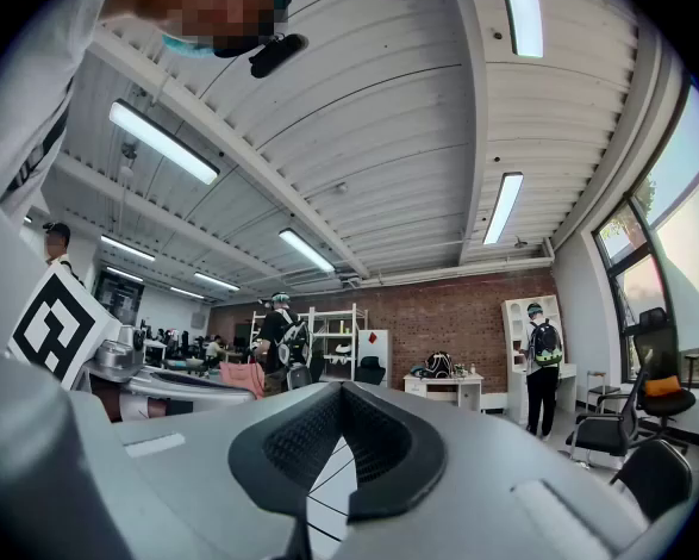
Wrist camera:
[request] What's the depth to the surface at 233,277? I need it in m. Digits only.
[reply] 4.354
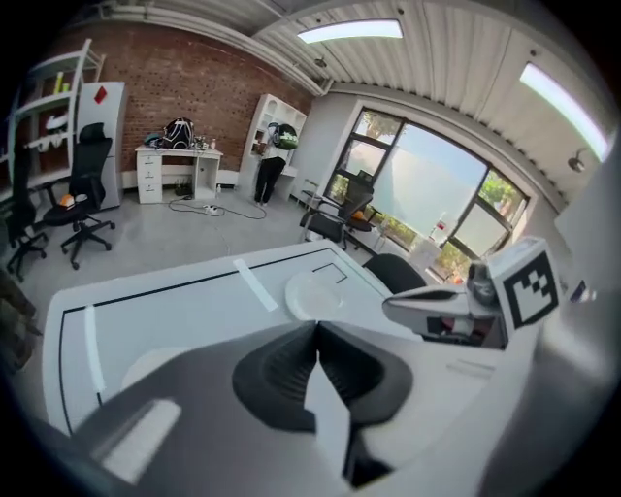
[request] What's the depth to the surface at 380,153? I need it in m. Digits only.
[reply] 2.425
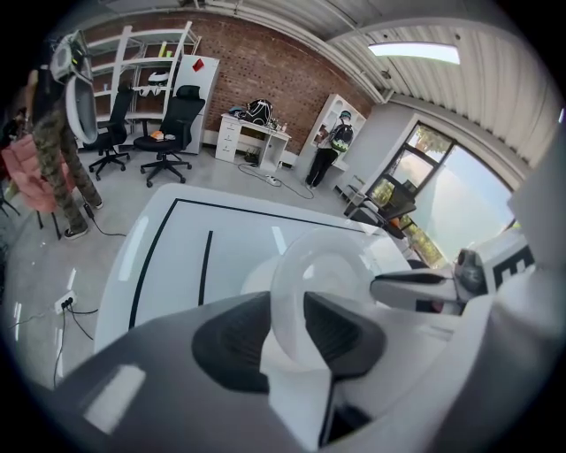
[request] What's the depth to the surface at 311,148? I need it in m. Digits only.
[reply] 2.501
